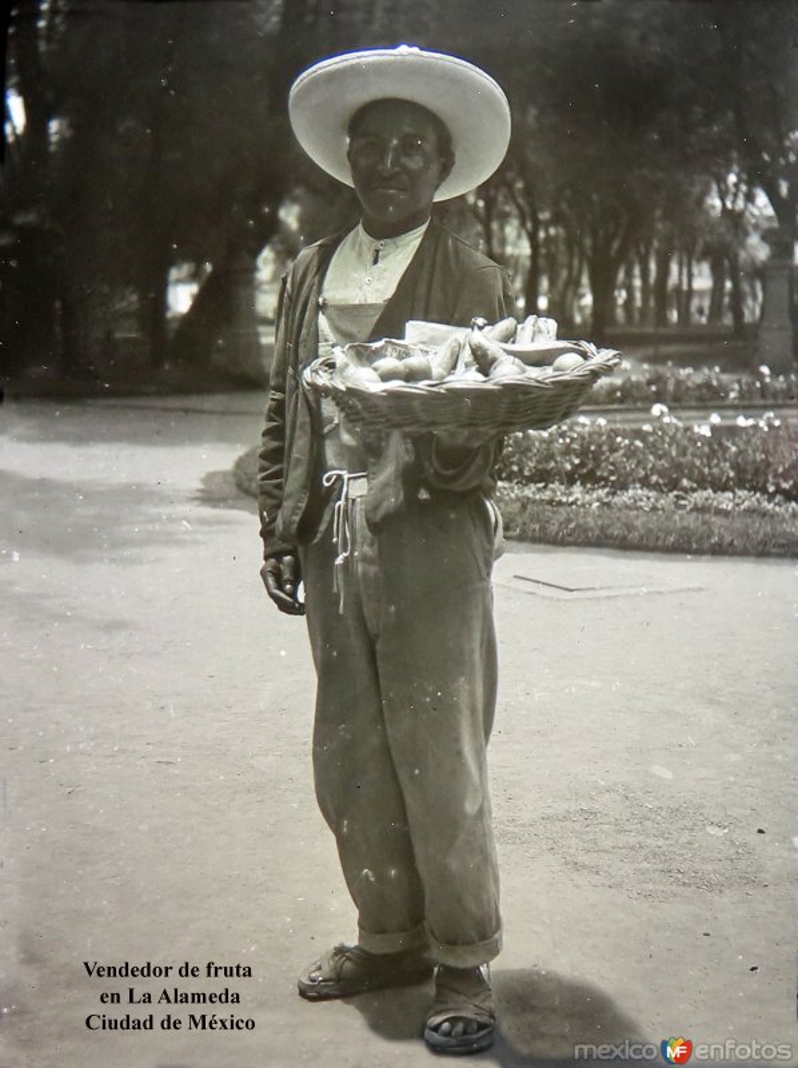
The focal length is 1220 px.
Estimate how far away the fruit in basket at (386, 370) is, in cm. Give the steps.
Endpoints: (373, 368), (404, 368)
Actual size: about 6.6 cm
Apparent size = 404 - 373 = 31 px
Depth = focal length * actual size / apparent size = 1220 * 6.6 / 31 = 259.7 cm
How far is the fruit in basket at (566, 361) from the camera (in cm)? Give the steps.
Endpoints: (551, 368), (584, 357)
Actual size: about 7.2 cm
Apparent size = sqrt((584 - 551)^2 + (368 - 357)^2) = 35 px
Depth = focal length * actual size / apparent size = 1220 * 7.2 / 35 = 251.0 cm
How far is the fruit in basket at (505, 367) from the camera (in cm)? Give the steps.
Endpoints: (488, 373), (527, 369)
Actual size: about 7.9 cm
Apparent size = sqrt((527 - 488)^2 + (373 - 369)^2) = 39 px
Depth = focal length * actual size / apparent size = 1220 * 7.9 / 39 = 247.1 cm
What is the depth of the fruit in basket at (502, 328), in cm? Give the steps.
Endpoints: (484, 336), (515, 319)
Actual size: about 7.7 cm
Apparent size = sqrt((515 - 484)^2 + (336 - 319)^2) = 35 px
Depth = focal length * actual size / apparent size = 1220 * 7.7 / 35 = 268.4 cm
